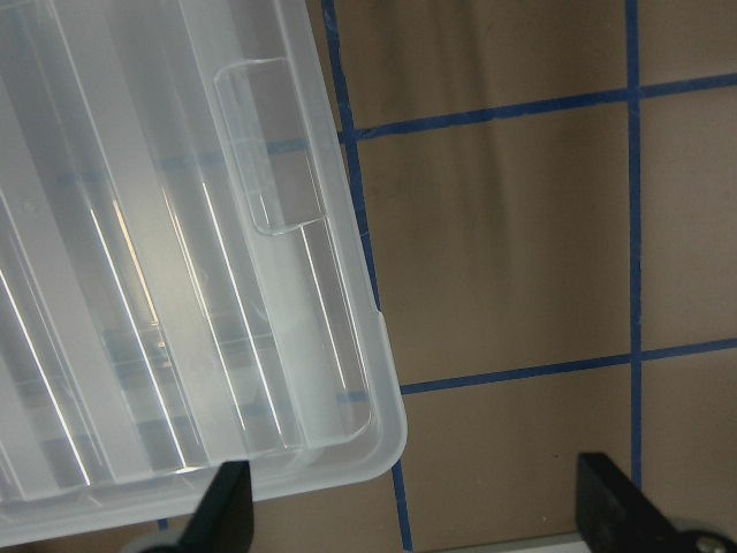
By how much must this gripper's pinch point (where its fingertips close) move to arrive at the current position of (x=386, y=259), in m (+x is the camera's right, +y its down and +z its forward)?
(0.002, -0.072, 0.315)

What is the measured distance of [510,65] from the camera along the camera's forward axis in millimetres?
432

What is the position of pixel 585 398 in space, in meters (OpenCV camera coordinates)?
(0.206, 0.117, 0.515)

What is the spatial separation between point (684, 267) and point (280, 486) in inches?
15.54

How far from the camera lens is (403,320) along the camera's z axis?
0.49 m

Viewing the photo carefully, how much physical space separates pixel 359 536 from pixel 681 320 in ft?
1.25

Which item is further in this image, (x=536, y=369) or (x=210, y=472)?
(x=536, y=369)

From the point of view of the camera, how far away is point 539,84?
17.19 inches

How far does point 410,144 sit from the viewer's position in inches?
17.63

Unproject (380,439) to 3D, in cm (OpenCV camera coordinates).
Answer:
(0.6, 9.8, 32.3)

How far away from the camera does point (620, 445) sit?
0.53 metres

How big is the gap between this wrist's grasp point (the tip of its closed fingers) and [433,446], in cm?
38.6

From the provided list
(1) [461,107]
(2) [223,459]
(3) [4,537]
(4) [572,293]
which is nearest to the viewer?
(3) [4,537]

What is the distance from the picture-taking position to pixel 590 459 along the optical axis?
0.457 ft

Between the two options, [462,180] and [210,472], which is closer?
[210,472]

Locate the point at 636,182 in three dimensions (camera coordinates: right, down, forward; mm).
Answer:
(228, -81, 459)

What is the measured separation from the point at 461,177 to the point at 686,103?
0.639ft

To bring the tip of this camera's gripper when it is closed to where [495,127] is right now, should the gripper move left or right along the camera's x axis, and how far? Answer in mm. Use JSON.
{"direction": "right", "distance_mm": 92}

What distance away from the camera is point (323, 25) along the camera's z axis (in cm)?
42.2

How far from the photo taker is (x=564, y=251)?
475mm

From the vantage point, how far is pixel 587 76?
0.44 m

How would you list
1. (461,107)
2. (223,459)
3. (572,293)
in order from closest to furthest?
(223,459)
(461,107)
(572,293)

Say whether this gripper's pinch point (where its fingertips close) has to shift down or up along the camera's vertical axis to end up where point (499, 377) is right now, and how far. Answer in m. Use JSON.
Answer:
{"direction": "down", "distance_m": 0.038}

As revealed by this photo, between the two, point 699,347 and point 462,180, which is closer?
point 462,180

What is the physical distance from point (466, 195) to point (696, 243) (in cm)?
21.1

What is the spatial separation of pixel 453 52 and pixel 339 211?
213 mm

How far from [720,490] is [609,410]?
0.16 m
